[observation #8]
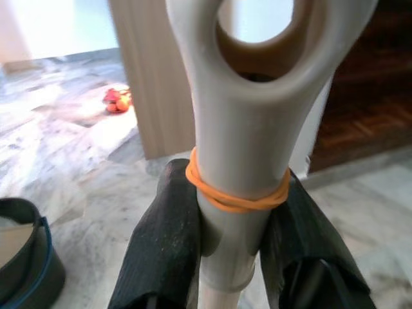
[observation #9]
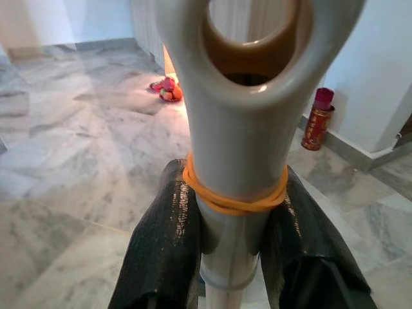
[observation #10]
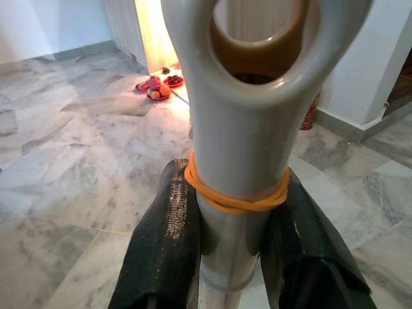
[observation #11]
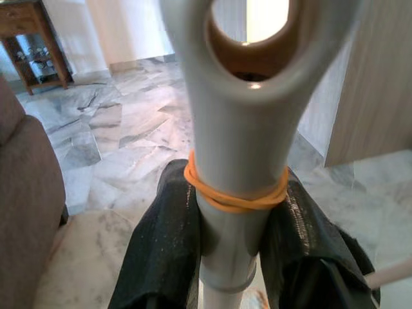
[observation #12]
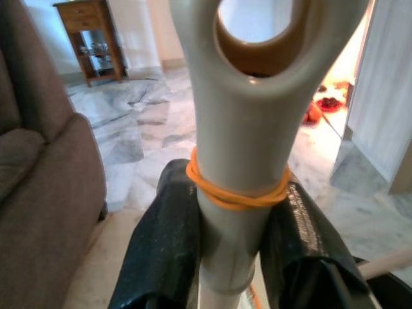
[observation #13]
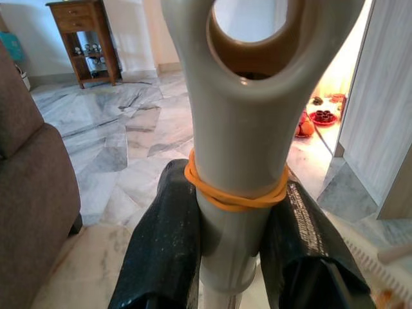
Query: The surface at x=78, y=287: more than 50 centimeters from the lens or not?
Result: yes
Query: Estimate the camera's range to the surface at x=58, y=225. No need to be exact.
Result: 86 centimeters
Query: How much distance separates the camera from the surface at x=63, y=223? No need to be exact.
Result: 88 centimeters
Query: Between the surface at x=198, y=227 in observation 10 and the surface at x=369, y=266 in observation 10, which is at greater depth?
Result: the surface at x=369, y=266 in observation 10
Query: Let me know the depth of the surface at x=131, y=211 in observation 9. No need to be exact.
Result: 103 centimeters
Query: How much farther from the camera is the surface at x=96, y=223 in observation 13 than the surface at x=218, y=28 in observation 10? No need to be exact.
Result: 101 centimeters
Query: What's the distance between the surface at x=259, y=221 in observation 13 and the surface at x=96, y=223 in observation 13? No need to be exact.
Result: 115 centimeters
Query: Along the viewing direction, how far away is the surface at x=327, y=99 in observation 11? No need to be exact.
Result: 107 centimeters
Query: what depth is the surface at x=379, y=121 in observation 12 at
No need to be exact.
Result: 103 centimeters
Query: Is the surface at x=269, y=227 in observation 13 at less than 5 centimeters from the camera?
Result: no
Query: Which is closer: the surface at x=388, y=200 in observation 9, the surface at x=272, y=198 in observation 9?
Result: the surface at x=272, y=198 in observation 9
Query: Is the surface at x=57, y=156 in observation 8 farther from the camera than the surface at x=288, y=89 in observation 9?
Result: yes
